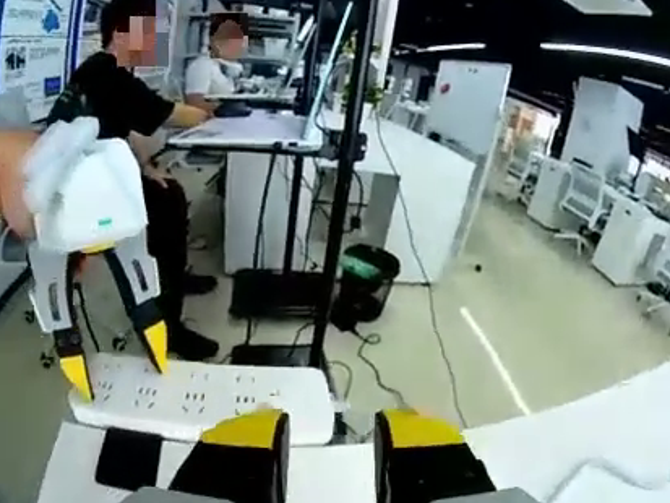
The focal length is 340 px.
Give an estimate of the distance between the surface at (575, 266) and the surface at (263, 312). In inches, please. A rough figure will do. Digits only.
110
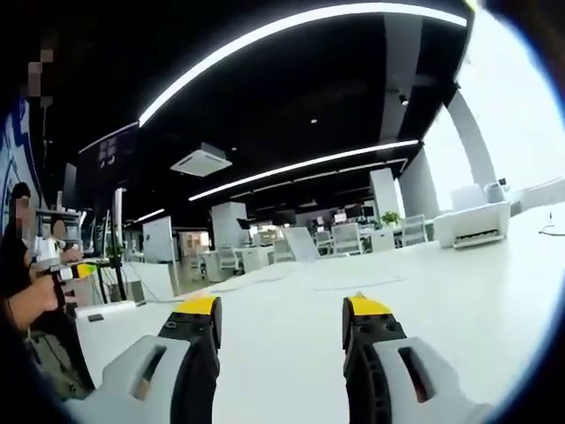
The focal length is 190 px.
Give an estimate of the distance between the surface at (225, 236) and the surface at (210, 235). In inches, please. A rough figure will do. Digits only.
19
